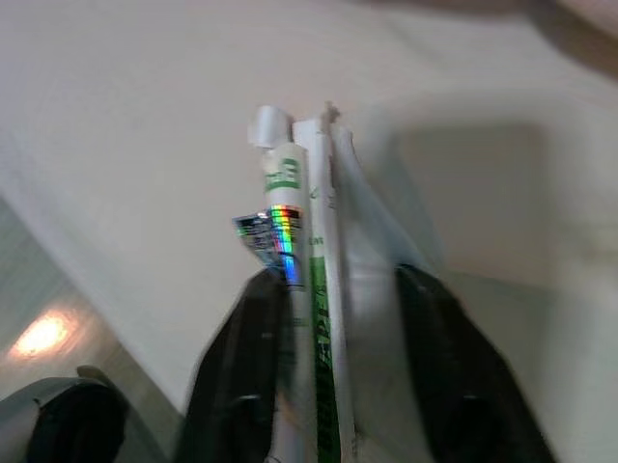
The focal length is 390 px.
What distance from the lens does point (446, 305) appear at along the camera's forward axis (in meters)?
0.086

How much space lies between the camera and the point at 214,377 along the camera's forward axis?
0.239 ft

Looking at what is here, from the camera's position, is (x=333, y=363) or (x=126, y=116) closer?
(x=333, y=363)

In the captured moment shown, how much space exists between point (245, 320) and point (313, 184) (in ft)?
0.140

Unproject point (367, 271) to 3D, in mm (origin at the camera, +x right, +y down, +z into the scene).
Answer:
(17, 13, 112)

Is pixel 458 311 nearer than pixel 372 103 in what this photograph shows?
Yes

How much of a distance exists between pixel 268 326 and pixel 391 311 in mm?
40

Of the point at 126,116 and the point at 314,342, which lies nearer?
the point at 314,342

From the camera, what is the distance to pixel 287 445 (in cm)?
9.1

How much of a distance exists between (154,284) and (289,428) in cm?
6.5

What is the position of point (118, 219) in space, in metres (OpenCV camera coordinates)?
(-0.066, -0.003, 0.135)

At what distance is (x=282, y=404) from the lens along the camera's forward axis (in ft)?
0.308

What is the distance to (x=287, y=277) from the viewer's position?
101 mm

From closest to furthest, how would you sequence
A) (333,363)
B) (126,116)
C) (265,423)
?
1. (265,423)
2. (333,363)
3. (126,116)

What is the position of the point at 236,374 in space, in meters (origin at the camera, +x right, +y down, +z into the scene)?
(-0.014, 0.027, 0.072)

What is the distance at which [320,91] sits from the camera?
131 mm

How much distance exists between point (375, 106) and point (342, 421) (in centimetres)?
9.3

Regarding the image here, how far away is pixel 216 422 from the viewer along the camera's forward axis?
6.5 cm

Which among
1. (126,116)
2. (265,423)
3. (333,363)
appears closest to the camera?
(265,423)

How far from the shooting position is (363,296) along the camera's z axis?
113 mm

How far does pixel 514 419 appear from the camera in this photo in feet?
0.211

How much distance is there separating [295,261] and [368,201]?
0.029 m

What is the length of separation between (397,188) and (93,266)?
108 millimetres
